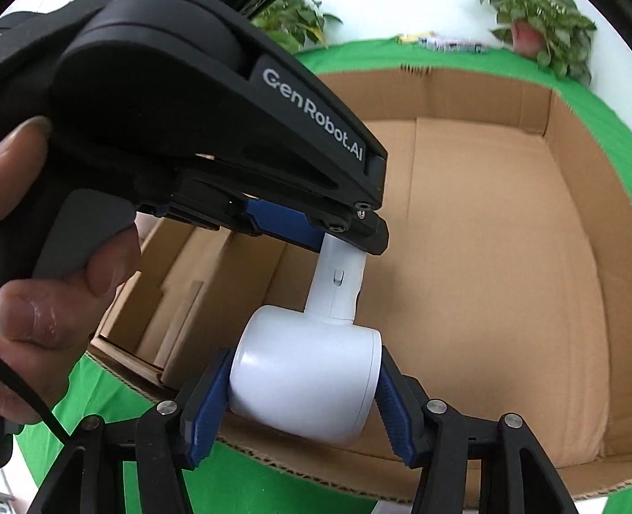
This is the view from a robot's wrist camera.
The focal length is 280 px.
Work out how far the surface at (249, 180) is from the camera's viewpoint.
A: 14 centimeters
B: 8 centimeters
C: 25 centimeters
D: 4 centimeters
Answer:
B
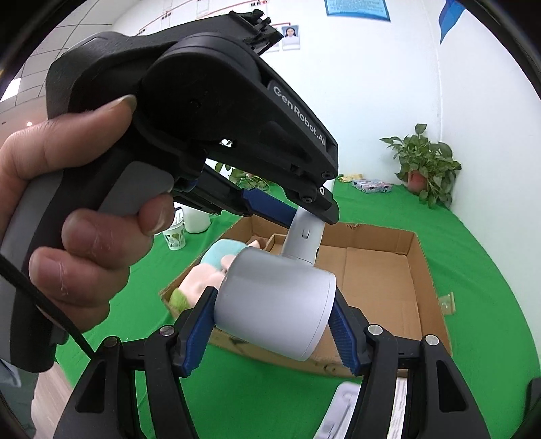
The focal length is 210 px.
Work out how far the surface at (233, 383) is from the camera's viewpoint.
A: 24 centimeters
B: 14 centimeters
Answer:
A
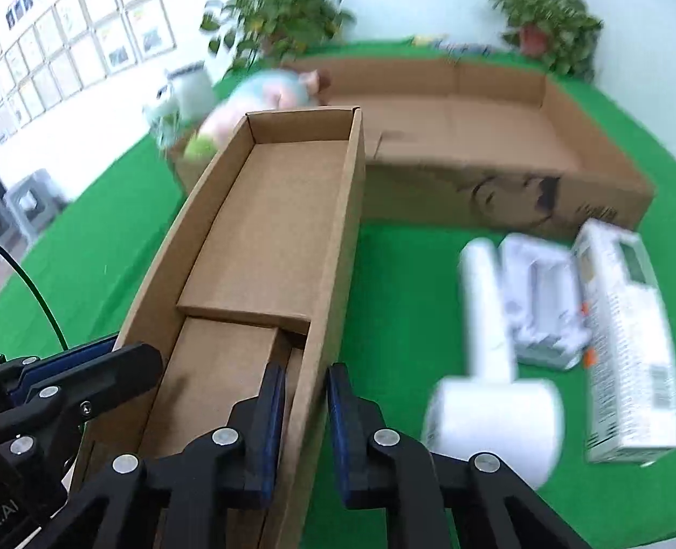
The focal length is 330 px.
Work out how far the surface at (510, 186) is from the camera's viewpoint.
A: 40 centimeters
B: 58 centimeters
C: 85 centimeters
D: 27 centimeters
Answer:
D
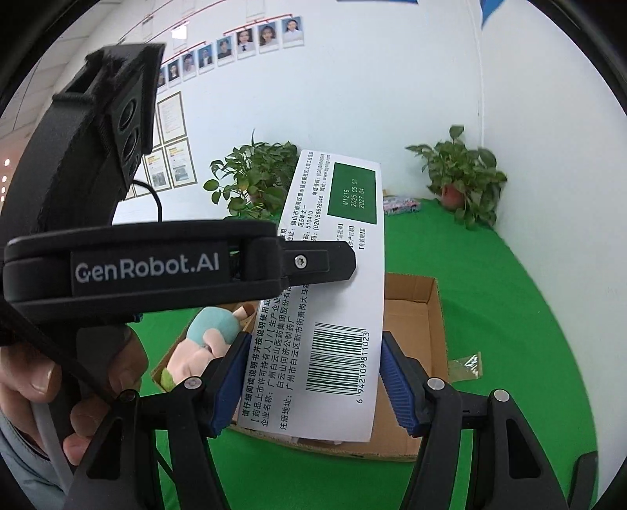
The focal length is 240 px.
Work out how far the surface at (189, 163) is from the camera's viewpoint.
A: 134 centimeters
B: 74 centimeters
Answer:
A
